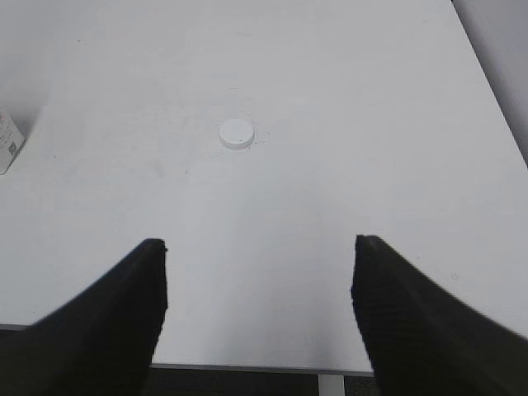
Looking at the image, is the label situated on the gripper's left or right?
left
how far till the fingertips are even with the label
12.8 inches
